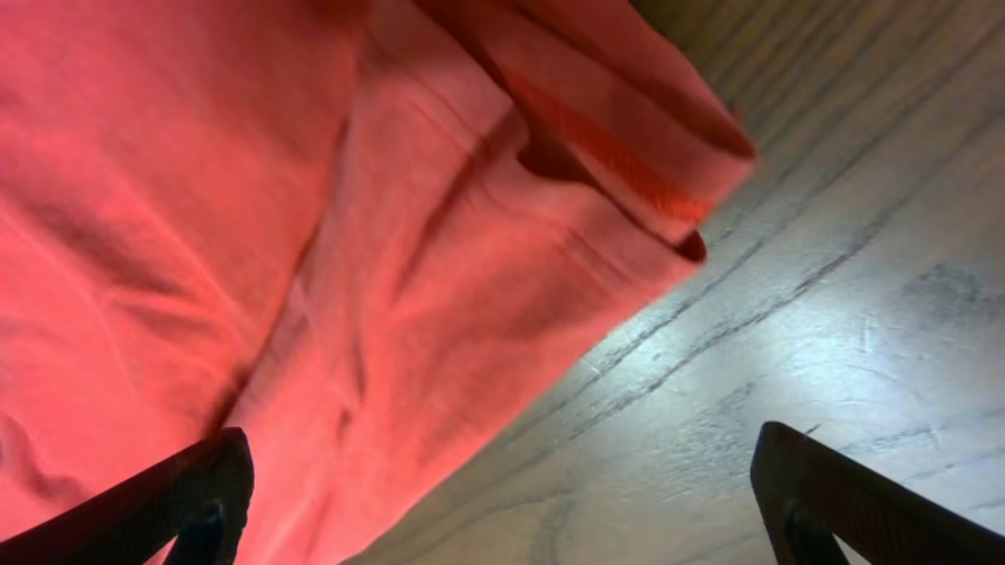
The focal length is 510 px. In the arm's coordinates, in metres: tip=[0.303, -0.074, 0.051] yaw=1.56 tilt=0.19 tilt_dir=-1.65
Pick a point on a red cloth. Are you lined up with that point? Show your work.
Red cloth: at (354, 198)
Spot straight below the gripper: (538, 315)
Offset right in the image: about -0.055 m
Offset up in the image: about 0.032 m
Image right, in the arm's axes = (cos(yaw), sin(yaw)) = (cos(1.56), sin(1.56)) = (0.011, 1.000)
Image up, in the arm's axes = (-sin(yaw), cos(yaw)) = (-1.000, 0.011)
Move = offset right * image right + offset up * image up = -0.055 * (0.011, 1.000) + 0.032 * (-1.000, 0.011) = (-0.033, -0.055) m
New position = tip + move = (0.303, -0.074) + (-0.033, -0.055) = (0.270, -0.129) m
Distance to move = sqrt((-0.033)^2 + (-0.055)^2) = 0.064 m
Lined up (within 0.02 m)? 0.064 >= 0.02, so no
